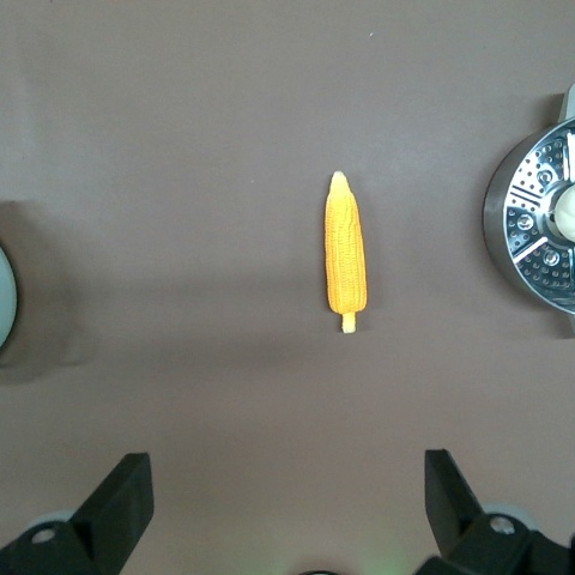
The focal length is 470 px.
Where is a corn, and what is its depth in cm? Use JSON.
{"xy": [345, 256], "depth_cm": 58.0}
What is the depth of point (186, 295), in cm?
63.7
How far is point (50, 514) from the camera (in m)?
0.704
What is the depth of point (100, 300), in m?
0.643
